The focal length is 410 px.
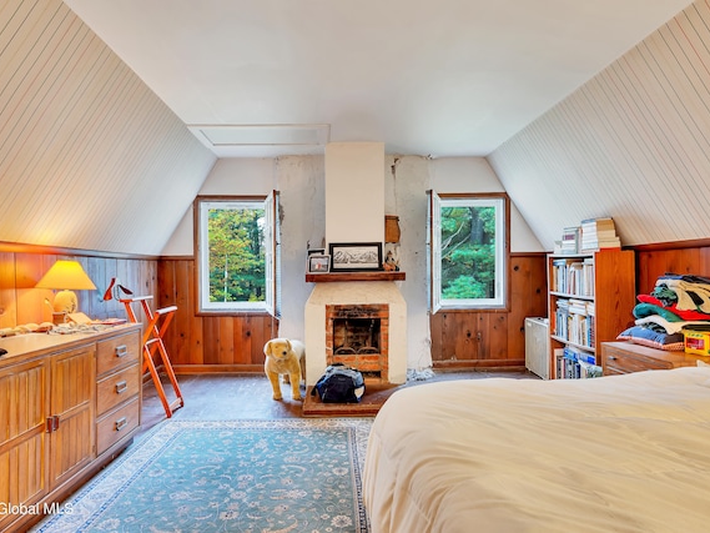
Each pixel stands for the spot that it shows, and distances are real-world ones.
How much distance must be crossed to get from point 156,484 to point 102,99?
2317mm

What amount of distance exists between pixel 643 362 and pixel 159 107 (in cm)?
383

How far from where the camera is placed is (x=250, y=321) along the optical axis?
186 inches

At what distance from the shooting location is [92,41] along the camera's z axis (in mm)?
2172

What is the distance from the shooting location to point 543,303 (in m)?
4.91

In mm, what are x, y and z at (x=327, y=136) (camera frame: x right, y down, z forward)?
(-267, -1253, 3928)

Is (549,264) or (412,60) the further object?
(549,264)

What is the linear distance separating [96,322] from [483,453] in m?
2.70

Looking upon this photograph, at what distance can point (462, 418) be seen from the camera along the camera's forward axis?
130 centimetres

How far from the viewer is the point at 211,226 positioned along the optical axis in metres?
4.82

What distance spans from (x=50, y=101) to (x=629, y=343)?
13.1ft

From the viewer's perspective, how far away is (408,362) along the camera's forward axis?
472 cm

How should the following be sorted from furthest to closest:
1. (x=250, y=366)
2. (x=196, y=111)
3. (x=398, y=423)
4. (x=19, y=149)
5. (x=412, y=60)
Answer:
1. (x=250, y=366)
2. (x=196, y=111)
3. (x=412, y=60)
4. (x=19, y=149)
5. (x=398, y=423)

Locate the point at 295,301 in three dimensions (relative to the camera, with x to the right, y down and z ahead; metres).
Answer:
(-0.70, 0.41, 4.71)

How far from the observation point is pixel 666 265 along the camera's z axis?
10.6 feet

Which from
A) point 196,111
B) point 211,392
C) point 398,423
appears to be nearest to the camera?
point 398,423

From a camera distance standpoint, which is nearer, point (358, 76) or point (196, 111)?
point (358, 76)

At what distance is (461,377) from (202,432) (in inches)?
107

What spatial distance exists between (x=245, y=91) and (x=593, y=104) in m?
2.46

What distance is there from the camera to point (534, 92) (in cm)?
301

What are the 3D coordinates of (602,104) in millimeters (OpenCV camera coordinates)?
(1692, -1112, 2834)

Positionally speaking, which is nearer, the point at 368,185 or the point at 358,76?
the point at 358,76

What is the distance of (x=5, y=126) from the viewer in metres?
1.96
